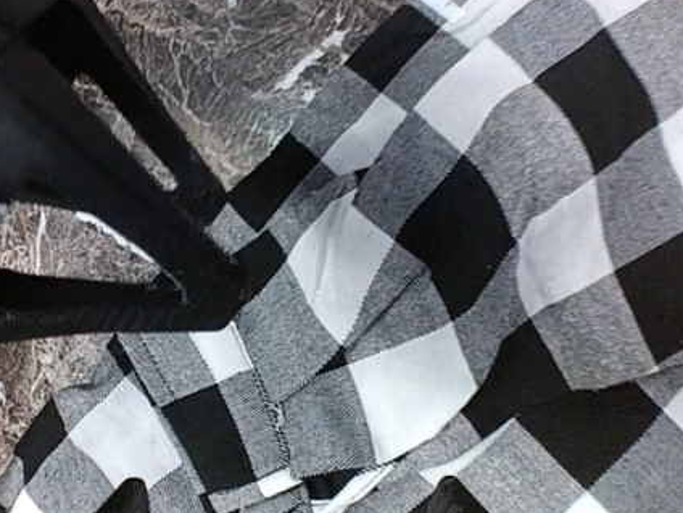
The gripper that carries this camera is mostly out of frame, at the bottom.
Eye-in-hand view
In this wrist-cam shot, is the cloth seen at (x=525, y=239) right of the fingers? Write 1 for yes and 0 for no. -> 1
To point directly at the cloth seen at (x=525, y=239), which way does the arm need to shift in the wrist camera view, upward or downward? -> Up, as the camera sees it.
